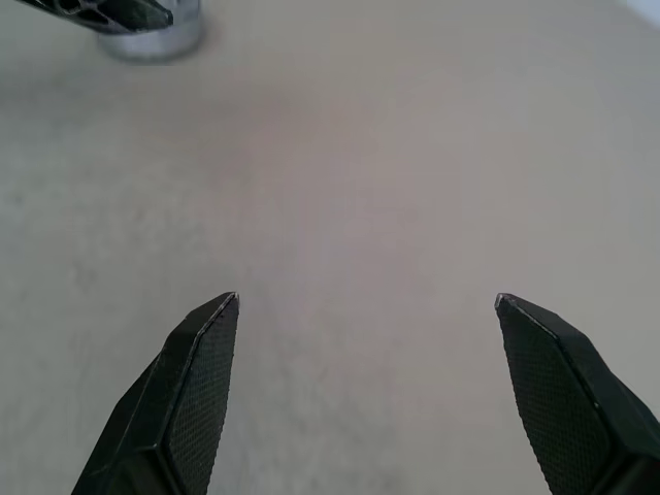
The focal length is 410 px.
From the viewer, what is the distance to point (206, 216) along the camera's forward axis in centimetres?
23.6

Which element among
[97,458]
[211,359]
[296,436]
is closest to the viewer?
[97,458]

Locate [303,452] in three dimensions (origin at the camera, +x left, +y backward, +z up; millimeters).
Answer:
(9, -170, -86)

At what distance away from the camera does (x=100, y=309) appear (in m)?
0.20

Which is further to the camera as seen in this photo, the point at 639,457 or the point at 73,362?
the point at 73,362

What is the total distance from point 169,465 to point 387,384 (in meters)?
0.14

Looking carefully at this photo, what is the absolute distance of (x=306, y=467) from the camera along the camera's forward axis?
167 millimetres

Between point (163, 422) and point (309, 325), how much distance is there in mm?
135

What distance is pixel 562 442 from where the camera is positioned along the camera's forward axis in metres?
0.07

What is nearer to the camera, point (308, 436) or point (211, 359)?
point (211, 359)

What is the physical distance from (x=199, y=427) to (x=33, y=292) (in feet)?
0.59

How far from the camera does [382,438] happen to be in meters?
0.17

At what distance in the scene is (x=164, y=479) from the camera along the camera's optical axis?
6.3cm

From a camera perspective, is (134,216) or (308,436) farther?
(134,216)

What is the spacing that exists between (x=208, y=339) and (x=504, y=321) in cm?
7.1

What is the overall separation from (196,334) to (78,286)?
0.527 ft

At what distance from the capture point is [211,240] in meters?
0.23

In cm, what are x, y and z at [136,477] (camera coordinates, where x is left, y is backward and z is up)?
(2.8, -6.0, -3.5)

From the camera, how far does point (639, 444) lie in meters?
0.06

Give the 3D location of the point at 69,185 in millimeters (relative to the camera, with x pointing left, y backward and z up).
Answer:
(154, -243, 38)

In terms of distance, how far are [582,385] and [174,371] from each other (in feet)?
0.23

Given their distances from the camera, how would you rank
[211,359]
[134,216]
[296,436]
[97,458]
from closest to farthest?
[97,458], [211,359], [296,436], [134,216]

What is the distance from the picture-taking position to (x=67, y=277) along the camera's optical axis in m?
0.21
